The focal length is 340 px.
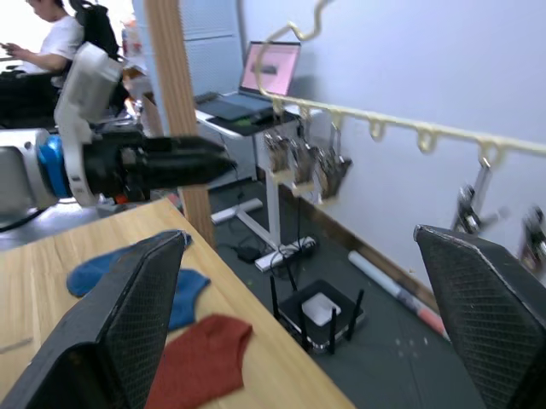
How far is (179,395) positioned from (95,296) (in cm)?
33.1

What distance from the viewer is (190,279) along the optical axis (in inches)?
17.73

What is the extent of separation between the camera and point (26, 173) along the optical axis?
231mm

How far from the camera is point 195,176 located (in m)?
0.260

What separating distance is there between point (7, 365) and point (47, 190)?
25.9 cm

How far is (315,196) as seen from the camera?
30.0 centimetres

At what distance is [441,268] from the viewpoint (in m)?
0.091

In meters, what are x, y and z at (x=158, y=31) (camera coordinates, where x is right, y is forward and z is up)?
(-0.181, 0.520, 0.268)

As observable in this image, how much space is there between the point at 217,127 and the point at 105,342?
1112 millimetres

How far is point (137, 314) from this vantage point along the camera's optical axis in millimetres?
70

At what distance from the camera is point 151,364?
0.247ft

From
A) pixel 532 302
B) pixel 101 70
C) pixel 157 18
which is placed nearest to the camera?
pixel 532 302

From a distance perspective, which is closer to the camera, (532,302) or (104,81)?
(532,302)

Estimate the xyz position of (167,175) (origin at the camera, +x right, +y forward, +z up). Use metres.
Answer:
(-0.080, 0.254, 0.019)

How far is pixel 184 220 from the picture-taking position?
591 mm

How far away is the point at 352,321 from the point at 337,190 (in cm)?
86.1

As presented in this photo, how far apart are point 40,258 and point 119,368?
0.563 meters

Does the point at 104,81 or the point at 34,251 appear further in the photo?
the point at 34,251

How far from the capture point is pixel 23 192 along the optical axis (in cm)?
23.3

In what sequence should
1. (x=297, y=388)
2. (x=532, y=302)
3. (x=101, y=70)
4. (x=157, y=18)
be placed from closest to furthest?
(x=532, y=302) < (x=101, y=70) < (x=297, y=388) < (x=157, y=18)

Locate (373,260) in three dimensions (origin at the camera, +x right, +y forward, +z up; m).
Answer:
(0.419, 1.382, -0.249)

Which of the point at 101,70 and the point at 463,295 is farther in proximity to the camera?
the point at 101,70
